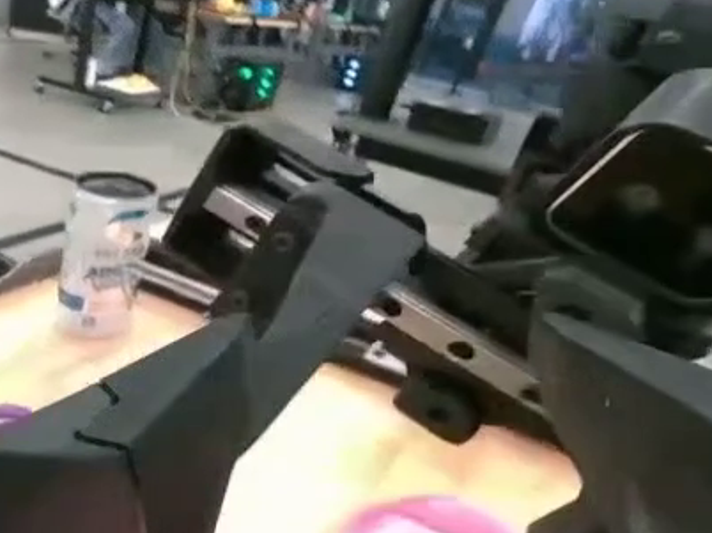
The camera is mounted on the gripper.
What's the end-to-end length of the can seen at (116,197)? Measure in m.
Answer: 0.129
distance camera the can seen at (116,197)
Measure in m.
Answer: 0.408
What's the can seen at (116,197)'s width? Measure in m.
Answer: 0.053
